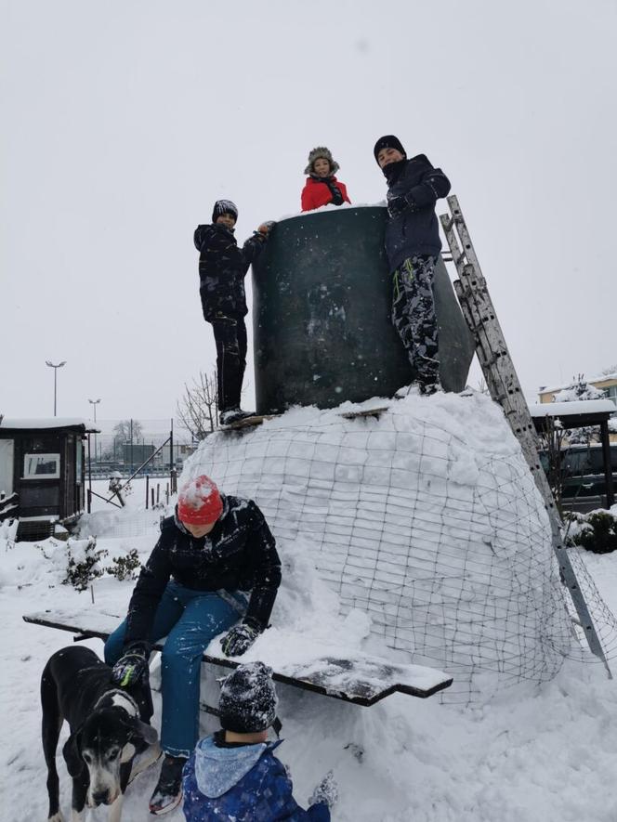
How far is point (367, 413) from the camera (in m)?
3.578
